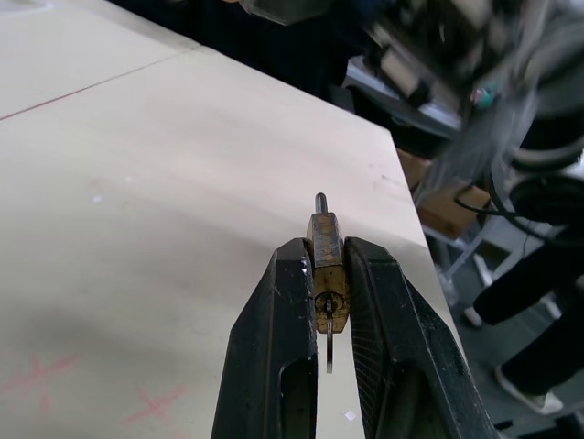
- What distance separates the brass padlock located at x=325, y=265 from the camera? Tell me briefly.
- Roughly 0.087 m.
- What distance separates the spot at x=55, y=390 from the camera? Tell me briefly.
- Roughly 0.142 m.
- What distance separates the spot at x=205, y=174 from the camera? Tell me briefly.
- Roughly 0.312 m.
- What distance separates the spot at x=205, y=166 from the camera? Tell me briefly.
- Roughly 0.323 m.
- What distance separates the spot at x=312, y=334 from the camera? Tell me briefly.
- Roughly 0.062 m.
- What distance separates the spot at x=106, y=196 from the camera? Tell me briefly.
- Roughly 0.243 m.
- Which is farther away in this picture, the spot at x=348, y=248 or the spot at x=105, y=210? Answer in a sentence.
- My answer is the spot at x=105, y=210.
